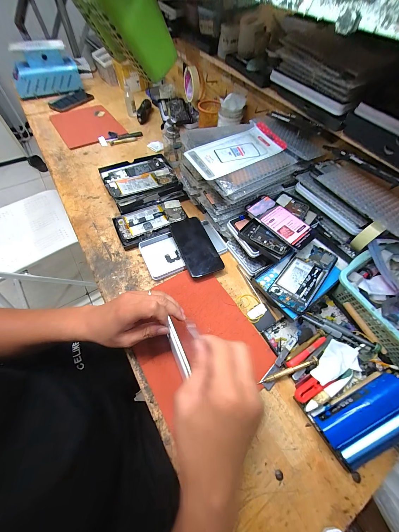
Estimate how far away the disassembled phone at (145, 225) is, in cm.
49.1
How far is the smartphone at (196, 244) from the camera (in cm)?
45.5
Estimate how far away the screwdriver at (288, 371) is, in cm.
32.7
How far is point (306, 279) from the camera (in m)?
0.386
